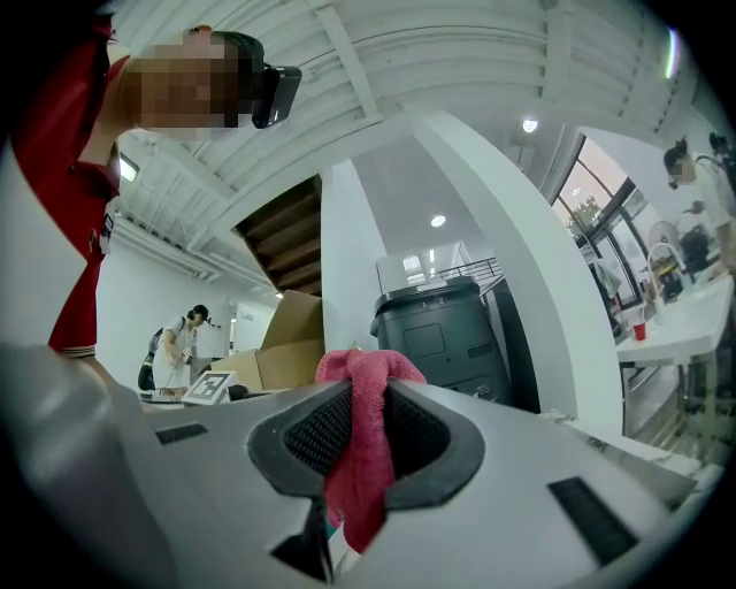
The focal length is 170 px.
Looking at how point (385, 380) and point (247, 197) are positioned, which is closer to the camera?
point (385, 380)

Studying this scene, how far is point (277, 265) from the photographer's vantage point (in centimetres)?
228.0

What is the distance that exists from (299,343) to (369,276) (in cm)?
98.3

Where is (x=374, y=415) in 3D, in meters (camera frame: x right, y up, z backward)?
(0.002, -0.074, -0.092)

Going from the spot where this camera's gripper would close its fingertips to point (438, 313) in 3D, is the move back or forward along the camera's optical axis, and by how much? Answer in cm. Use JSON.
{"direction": "forward", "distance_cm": 61.0}

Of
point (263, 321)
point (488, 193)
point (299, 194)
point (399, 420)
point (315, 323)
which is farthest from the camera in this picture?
point (263, 321)

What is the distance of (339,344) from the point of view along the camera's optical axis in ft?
2.58

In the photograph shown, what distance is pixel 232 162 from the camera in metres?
1.28

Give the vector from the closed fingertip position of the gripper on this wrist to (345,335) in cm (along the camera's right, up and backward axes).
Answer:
(-11.8, -15.2, -71.9)

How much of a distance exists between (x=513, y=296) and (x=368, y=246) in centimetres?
163.4

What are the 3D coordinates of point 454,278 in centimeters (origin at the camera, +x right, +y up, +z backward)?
(36.2, 6.2, -70.6)

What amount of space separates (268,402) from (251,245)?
108.02 inches

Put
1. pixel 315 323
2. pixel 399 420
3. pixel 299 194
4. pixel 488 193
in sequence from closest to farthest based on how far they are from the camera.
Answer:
pixel 399 420 → pixel 488 193 → pixel 315 323 → pixel 299 194

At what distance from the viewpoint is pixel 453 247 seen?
326.6 centimetres

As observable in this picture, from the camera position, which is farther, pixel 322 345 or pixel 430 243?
pixel 430 243

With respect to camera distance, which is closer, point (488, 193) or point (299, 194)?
point (488, 193)

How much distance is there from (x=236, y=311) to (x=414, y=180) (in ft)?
13.07

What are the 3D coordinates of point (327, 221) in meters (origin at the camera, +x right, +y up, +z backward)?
(-0.298, 0.487, -1.108)

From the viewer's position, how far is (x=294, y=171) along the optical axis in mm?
1379

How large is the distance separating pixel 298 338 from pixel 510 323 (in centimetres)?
110.6

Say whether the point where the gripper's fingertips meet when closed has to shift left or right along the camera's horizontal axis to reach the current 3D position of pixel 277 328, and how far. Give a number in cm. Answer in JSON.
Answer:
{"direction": "left", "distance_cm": 38.4}

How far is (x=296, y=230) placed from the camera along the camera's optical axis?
198.8 centimetres

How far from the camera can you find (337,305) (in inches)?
33.79

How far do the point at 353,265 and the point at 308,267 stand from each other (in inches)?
53.01

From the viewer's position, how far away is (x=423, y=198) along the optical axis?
258.5 centimetres

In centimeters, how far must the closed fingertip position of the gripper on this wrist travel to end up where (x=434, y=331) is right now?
65.0

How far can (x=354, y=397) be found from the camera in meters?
0.10
